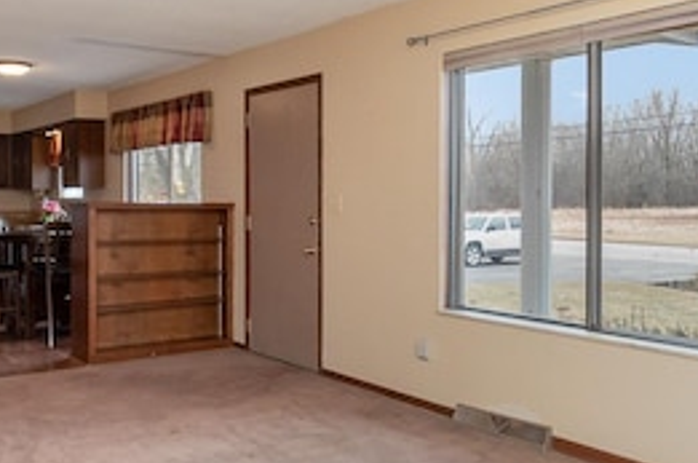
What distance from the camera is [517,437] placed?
153 inches

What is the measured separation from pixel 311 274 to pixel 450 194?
1386 millimetres

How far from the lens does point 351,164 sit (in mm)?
4907

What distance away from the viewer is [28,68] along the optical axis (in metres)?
6.53

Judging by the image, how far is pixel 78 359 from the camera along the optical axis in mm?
5555

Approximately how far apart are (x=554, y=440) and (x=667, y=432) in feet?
1.88

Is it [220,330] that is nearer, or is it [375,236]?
[375,236]

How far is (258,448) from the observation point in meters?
3.68

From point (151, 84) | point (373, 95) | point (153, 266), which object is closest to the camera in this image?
point (373, 95)

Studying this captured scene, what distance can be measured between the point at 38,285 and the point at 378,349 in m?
3.67

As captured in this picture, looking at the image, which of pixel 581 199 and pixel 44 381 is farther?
pixel 44 381

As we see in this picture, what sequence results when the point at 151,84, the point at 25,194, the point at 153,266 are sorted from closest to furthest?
the point at 153,266, the point at 151,84, the point at 25,194

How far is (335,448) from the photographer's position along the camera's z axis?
3713mm

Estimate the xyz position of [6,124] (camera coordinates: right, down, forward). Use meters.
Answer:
(-4.65, -1.45, 9.83)

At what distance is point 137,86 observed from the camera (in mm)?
7491

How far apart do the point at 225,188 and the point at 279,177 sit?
0.84 m

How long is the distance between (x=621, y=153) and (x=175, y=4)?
2688mm

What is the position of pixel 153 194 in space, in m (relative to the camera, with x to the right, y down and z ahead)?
(-2.04, -0.40, 7.65)

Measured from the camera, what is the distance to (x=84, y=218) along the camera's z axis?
551cm

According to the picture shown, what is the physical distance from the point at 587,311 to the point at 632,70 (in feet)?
3.81

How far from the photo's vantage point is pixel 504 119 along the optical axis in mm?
4145

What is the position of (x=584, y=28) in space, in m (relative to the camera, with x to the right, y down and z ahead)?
(1.09, -0.96, 3.58)
